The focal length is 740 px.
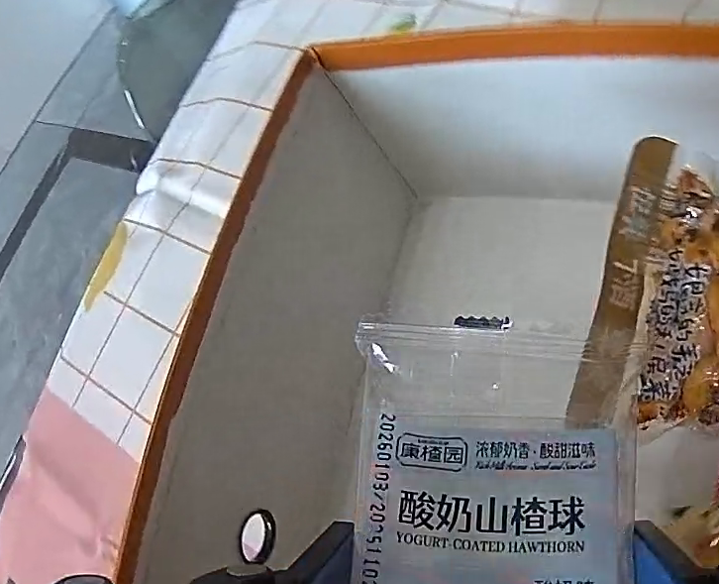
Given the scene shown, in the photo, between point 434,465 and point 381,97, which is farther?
point 381,97

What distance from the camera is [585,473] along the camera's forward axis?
129 millimetres

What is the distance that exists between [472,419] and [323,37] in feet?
1.125

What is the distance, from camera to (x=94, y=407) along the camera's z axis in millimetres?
379

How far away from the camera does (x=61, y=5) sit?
1458 mm

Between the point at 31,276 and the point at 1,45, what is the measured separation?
0.546 metres

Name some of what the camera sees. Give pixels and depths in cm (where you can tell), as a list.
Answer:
- orange-rimmed white box (339,217): 30.2 cm
- clear yogurt-coated hawthorn ball packet (497,525)

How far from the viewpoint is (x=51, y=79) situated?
1.498m

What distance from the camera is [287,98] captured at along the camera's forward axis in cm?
27.2

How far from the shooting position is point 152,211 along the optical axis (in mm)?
425

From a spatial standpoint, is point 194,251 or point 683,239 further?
point 194,251

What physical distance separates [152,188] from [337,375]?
0.200m

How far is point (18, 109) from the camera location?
1457 mm

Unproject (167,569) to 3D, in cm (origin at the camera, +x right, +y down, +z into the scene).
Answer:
(-6.7, 9.0, 22.9)

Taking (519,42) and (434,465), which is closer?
(434,465)

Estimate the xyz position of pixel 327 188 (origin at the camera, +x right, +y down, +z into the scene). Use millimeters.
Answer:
(-13, -41, 296)

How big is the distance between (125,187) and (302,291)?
996mm

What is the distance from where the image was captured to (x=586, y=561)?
0.401 ft
